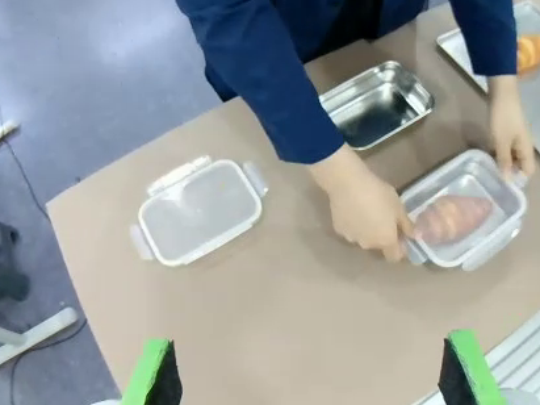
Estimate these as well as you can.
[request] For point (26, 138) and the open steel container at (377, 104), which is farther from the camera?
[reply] I think point (26, 138).
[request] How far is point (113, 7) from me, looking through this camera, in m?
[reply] Maybe 2.313 m.
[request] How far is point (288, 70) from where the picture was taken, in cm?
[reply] 57.8 cm or so.
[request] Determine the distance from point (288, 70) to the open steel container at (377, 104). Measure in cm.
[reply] approx 30.4 cm
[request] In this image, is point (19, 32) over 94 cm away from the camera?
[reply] yes
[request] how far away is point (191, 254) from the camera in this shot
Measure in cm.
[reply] Its depth is about 72.9 cm.
